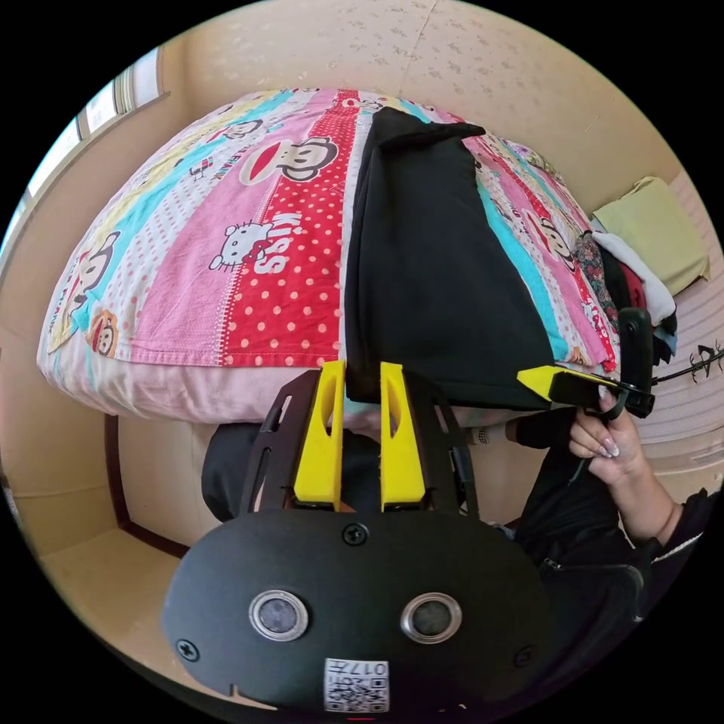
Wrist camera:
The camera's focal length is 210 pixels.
**How much more distant from the viewpoint is point (255, 199) than point (256, 260)?**
2.8 cm

**depth of point (262, 378)**
16.8 cm

**What's the depth to point (302, 462)?**
7.0 cm

**Checking: how far is point (286, 342) from my camera right now?**
17.1 cm

**Point (270, 206) or point (213, 296), which one's closer?**
Point (213, 296)

**Between point (270, 206) and point (286, 342), how far is it?**
19.9 cm

